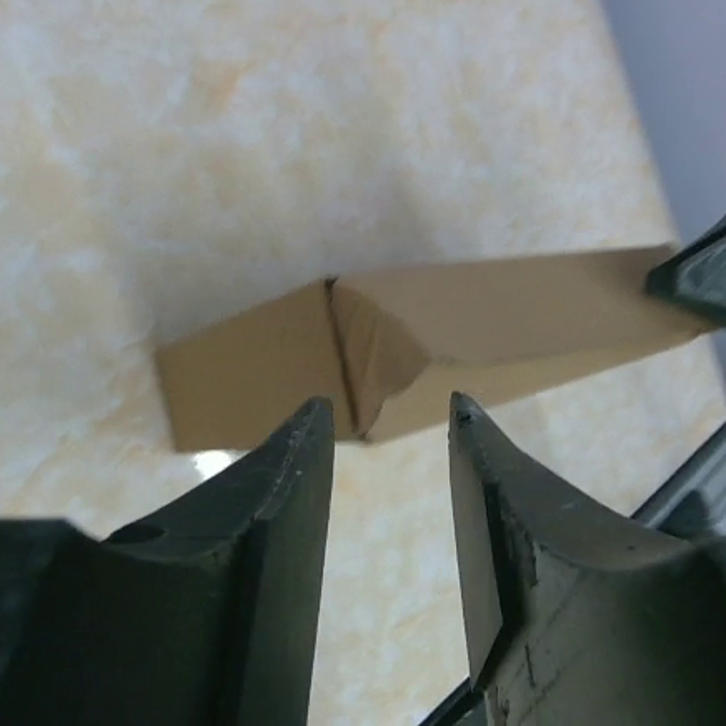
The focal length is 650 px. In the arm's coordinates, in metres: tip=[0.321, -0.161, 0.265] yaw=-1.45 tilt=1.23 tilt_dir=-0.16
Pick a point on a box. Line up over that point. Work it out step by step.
Box: pixel (497, 330)
Spot straight below the gripper: (112, 462)
Gap right in the image ≈ 0.083 m
Gap up in the image ≈ 0.041 m
Image right, in the arm's axes = (cos(yaw), sin(yaw)) = (cos(-1.45), sin(-1.45)) = (0.121, -0.993)
Image up, in the arm's axes = (-sin(yaw), cos(yaw)) = (0.993, 0.121)
Move = gap right * image right + gap up * image up = 0.083 * (0.121, -0.993) + 0.041 * (0.993, 0.121) = (0.051, -0.077) m
Goal = tip + move = (0.321, -0.161) + (0.051, -0.077) = (0.372, -0.238) m
Distance to move = sqrt(0.051^2 + (-0.077)^2) = 0.092 m
Lined up already (within 0.02 m)? 0.092 >= 0.02, so no
